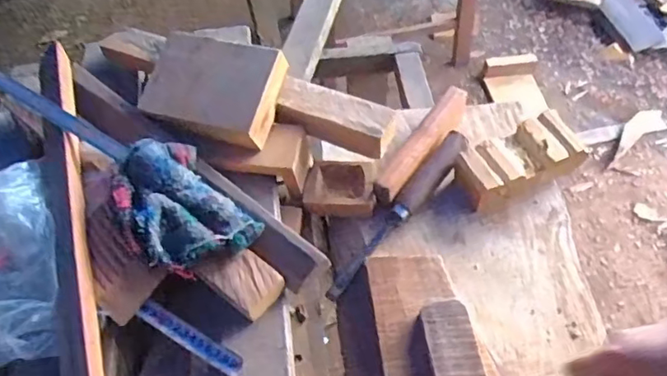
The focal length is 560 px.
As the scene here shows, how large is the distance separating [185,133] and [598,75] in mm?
1521

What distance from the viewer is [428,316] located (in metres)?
0.567

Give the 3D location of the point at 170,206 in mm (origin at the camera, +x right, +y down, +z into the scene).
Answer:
(-161, 18, 551)

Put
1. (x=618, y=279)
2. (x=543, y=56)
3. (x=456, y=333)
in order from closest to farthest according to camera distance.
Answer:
(x=456, y=333)
(x=618, y=279)
(x=543, y=56)

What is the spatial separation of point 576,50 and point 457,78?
0.423 m

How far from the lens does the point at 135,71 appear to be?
29.96 inches

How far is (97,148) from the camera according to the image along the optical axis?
600 mm

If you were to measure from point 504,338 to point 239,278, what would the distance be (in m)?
0.285

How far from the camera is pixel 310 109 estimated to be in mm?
652

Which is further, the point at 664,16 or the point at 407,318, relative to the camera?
the point at 664,16

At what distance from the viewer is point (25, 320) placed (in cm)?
51.6

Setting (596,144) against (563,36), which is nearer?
(596,144)

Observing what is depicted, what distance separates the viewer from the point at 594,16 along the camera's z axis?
6.144 feet

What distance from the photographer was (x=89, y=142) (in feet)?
1.968

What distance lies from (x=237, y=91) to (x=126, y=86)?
0.713ft

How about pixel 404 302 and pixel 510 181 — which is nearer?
pixel 404 302

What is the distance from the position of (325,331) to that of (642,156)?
4.298ft

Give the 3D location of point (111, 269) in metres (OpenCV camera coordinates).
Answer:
(-0.217, 0.079, 0.545)

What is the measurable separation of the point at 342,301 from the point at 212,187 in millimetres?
191

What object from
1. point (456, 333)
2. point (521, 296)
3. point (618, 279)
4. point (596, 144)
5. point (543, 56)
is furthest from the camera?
point (543, 56)

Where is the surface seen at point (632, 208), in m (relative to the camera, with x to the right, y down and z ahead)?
(0.779, 0.053, 1.452)

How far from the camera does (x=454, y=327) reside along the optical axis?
55.8cm

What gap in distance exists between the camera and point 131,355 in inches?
22.29
